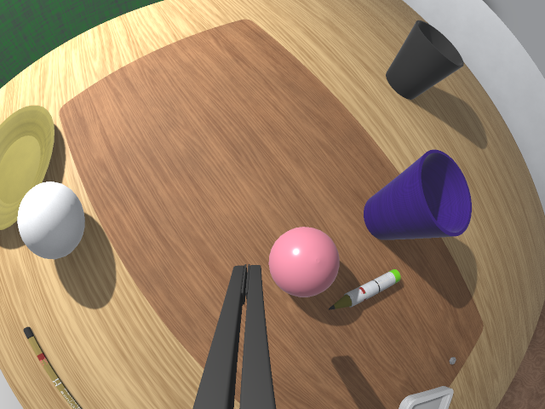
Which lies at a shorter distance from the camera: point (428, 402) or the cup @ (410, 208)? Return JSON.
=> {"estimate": "cup @ (410, 208)"}
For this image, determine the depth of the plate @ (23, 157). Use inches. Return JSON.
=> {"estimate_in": 7}
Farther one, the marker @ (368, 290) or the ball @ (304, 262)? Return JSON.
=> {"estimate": "marker"}
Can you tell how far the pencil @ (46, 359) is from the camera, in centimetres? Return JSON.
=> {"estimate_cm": 13}
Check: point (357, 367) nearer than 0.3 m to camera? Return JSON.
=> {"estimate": true}
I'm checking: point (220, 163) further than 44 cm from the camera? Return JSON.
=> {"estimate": false}
